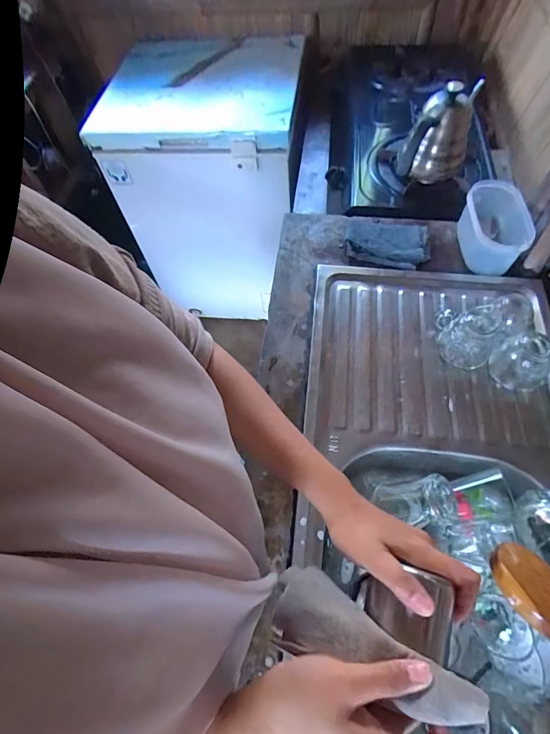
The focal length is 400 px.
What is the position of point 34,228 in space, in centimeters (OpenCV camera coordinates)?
(-13.3, -7.7, 21.8)

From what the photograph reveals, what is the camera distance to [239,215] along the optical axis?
1.33 metres

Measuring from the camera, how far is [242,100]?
1158 mm

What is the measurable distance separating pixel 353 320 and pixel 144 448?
0.55 m

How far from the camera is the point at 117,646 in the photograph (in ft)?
0.61

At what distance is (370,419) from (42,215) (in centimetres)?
50.3

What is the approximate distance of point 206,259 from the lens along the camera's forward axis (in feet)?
5.04

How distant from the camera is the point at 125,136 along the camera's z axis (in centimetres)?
110.4

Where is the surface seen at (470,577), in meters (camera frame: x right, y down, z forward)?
(0.152, 0.163, 0.307)

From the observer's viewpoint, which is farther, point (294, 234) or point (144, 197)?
point (144, 197)

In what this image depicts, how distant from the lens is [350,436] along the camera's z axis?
59.5cm

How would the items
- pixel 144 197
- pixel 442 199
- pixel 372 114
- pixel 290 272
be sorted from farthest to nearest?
pixel 144 197, pixel 372 114, pixel 442 199, pixel 290 272

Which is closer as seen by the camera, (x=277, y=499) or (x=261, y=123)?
(x=277, y=499)

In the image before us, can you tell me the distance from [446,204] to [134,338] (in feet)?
2.71

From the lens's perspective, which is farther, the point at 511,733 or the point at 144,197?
the point at 144,197

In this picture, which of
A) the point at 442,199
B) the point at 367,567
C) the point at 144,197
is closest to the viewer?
the point at 367,567

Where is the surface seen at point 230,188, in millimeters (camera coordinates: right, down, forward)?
(-139, -557, 1236)

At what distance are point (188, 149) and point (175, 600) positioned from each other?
1.20m

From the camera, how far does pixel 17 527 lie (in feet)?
0.51

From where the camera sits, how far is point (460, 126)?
2.596 ft

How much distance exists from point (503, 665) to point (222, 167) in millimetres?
1250

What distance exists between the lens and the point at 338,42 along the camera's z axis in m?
1.40

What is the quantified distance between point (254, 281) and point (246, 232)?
23.5cm
